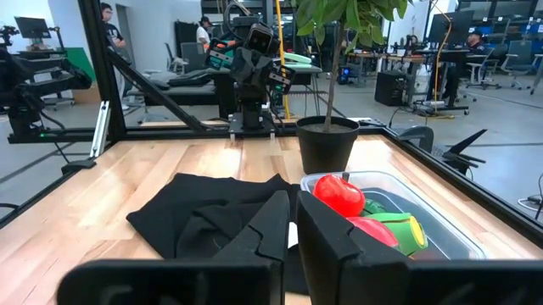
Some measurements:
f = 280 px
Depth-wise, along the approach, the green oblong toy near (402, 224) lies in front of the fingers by 4.8 inches.
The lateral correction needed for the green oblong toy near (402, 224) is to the right.
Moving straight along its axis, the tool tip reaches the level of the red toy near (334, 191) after 6.1 inches.
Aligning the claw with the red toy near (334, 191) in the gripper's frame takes 2.2 inches to the right and 3.0 inches down.
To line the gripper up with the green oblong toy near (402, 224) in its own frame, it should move 4.5 inches to the right and 3.7 inches down.
